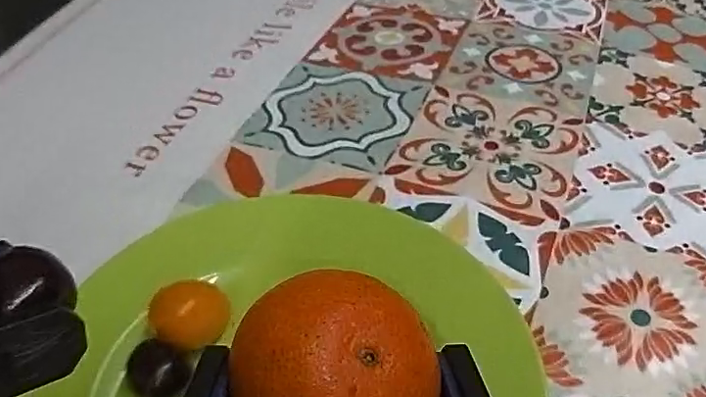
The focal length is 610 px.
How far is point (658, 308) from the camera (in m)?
0.249
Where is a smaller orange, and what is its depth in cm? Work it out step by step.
Pixel: (187, 312)
Opposite edges: (148, 315), (229, 315)
Size in pixels = 229 - 148 = 81 px
Real size: about 3.4 cm
Distance from the camera = focal length * real size / size in pixels = 610 * 3.4 / 81 = 25.6 cm
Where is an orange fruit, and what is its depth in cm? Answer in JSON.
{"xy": [334, 373], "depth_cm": 9.9}
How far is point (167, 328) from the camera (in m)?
0.240
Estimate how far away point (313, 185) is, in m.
0.330
